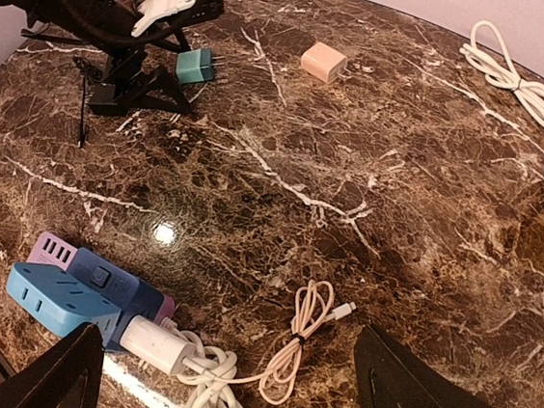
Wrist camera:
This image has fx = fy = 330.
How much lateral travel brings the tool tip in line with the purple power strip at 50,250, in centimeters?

18.2 centimeters left

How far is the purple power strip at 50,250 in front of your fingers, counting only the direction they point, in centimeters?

about 17.3 centimeters

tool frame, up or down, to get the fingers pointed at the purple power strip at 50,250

down

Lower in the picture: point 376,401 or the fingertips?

point 376,401

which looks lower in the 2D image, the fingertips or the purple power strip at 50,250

the fingertips

